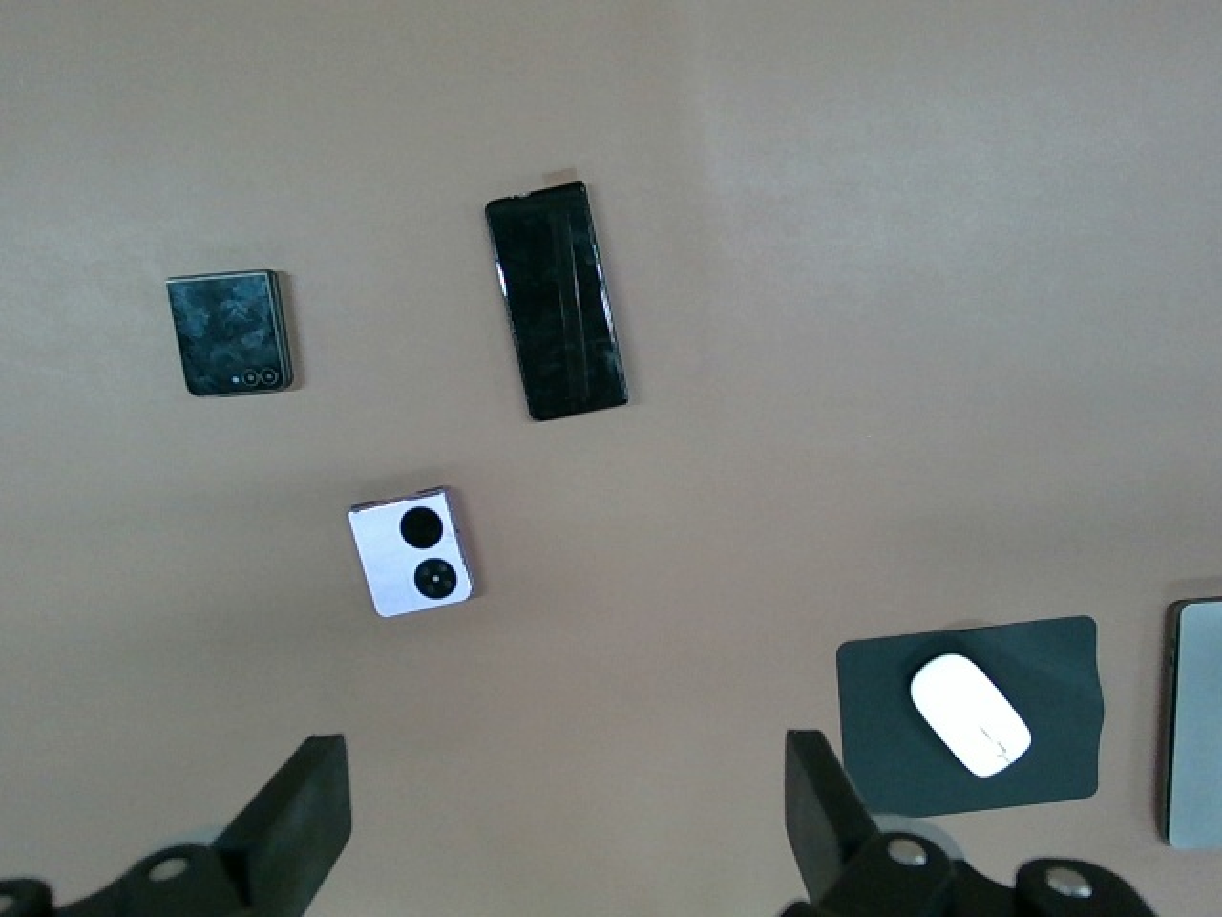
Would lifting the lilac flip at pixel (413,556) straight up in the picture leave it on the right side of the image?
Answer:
no
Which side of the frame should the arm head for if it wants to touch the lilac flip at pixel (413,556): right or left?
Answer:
left
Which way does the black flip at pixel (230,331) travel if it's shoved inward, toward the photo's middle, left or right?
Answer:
right
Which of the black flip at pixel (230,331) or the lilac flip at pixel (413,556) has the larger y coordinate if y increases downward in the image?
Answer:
the lilac flip
